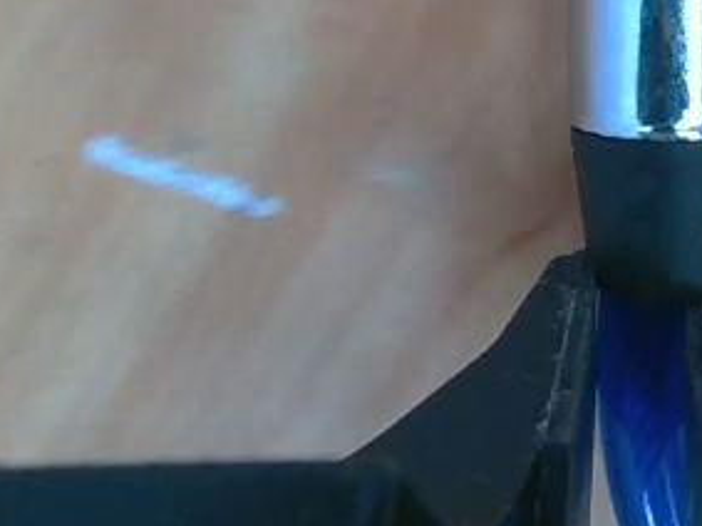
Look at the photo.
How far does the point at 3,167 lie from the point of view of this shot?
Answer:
Its depth is about 16.6 cm.
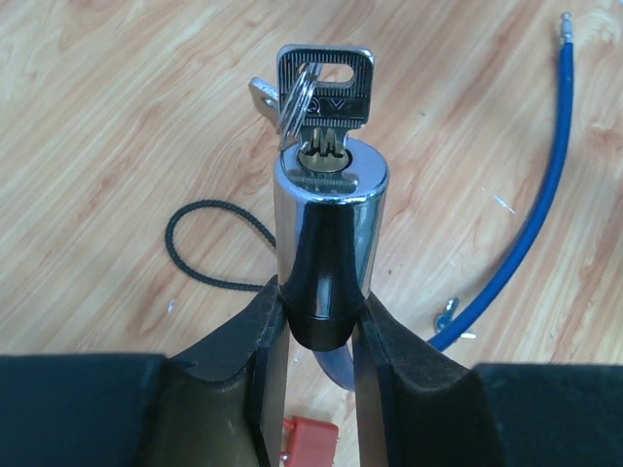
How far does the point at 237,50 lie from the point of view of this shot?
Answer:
Its depth is about 34.8 cm.
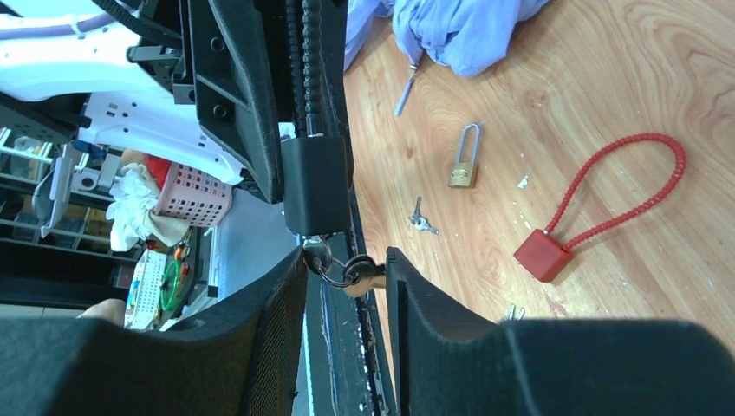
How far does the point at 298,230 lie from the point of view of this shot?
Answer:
Its depth is about 11.9 cm.
